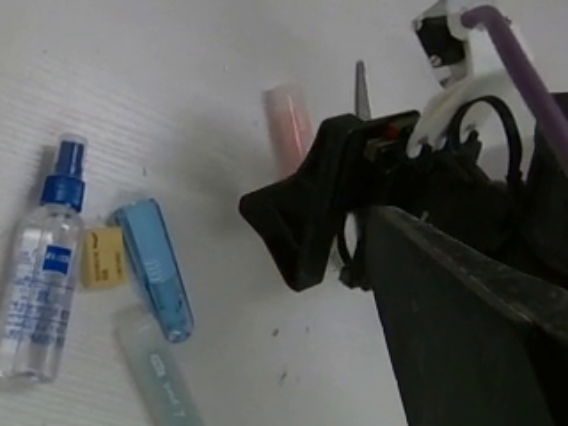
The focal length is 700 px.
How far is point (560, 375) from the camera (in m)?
0.075
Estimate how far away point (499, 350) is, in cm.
8.9
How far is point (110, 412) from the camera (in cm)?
37.9
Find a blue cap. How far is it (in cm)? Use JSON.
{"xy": [63, 189], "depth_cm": 37.1}
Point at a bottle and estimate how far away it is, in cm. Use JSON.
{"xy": [31, 325], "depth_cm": 34.6}
